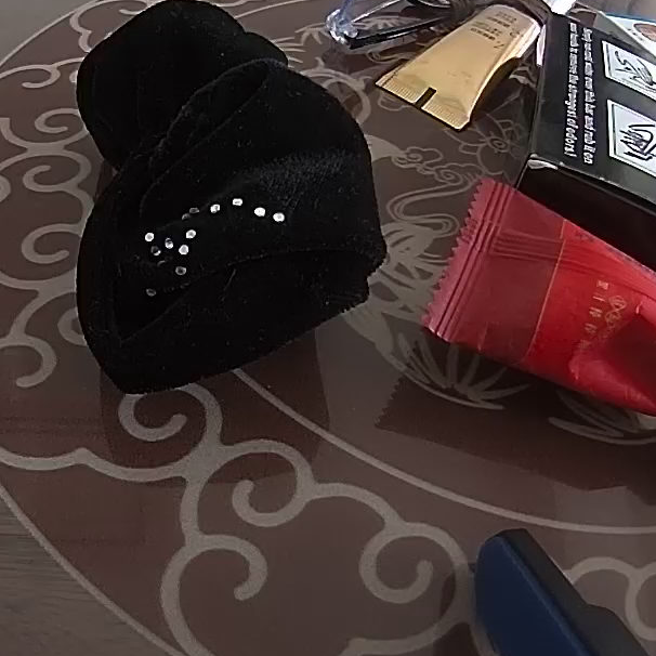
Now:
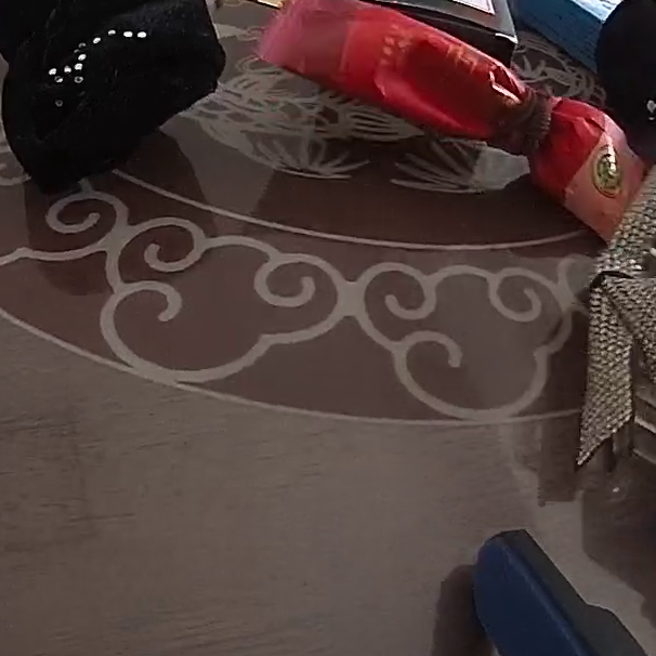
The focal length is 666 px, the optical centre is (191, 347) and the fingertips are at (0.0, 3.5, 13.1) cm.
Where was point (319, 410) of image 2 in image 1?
out of view
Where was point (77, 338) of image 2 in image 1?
[128, 601]
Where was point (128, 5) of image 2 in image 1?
[264, 156]
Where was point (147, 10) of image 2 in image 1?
[291, 171]
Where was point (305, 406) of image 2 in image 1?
out of view
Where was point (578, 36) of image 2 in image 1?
out of view
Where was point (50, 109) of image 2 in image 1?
[138, 298]
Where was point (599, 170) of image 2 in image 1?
out of view
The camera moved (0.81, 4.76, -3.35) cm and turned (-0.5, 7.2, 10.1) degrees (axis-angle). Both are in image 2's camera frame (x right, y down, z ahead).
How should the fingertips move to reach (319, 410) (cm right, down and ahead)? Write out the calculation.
In image 1: out of view, so can't triangulate
Depth by eye ≈ 13.1 cm
Right of the camera = (x − centre x) × depth ÷ focal length = (319 − 191) × 13.1 ÷ 666 = 2.5 cm
Down from the camera = (y − centre y) × depth ÷ focal length = (410 − 347) × 13.1 ÷ 666 = 1.2 cm
Offset = (right, down, depth) − fingertips = (2.5, 1.2, 13.1) − (0.0, 3.5, 13.1) = (2.5, -2.3, 0.0) cm
Between the fingers? no
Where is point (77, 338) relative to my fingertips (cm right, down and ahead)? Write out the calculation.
In image 1: (128, 601)
Lens distortion: large, but it has little effect on this depth
Corrected for the turn = (128, 601) rotated by (0.5, -7.2, -10.1) degrees = (89, 613)
Parallax in y = 613 − 338 = 275 px
Pixels from centre = 613 − 347 = 266 px
Depth = (focal length × move down − pixels from centre × move ahead) ÷ parallax = (666 × 4.76 − 266 × (-3.35)) ÷ 275 = (3170.16 − (-891.1)) ÷ 275 = 4061.26 ÷ 275 = 14.8 cm
Right of the camera = (x − centre x) × depth ÷ focal length = (77 − 191) × 14.8 ÷ 666 = -2.5 cm
Down from the camera = (y − centre y) × depth ÷ focal length = (338 − 347) × 14.8 ÷ 666 = -0.2 cm
Offset = (right, down, depth) − fingertips = (-2.5, -0.2, 14.8) − (0.0, 3.5, 13.1) = (-2.5, -3.7, 1.7) cm
Between the fingers? no
